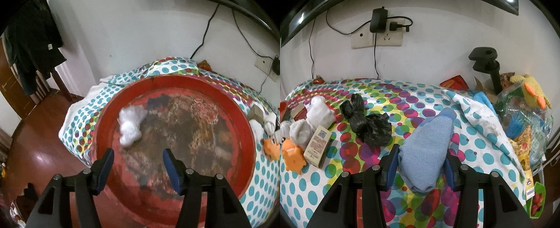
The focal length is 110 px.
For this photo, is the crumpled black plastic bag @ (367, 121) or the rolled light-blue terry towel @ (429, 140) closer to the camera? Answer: the rolled light-blue terry towel
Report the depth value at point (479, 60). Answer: 0.213 meters
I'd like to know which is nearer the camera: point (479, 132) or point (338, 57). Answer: point (479, 132)
